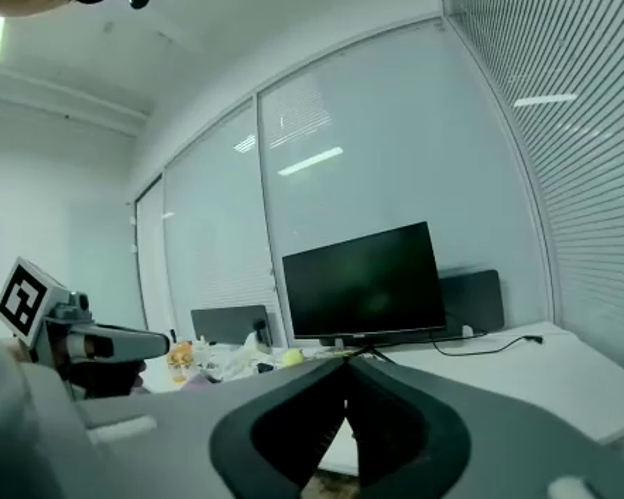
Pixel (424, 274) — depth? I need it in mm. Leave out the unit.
594
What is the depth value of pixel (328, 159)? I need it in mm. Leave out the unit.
968
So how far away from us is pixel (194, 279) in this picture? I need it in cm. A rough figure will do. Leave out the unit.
150
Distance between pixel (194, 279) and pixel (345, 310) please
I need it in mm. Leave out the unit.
1242
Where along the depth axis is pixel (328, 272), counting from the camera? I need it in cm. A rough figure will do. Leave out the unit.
78
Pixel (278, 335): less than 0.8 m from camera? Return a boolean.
False
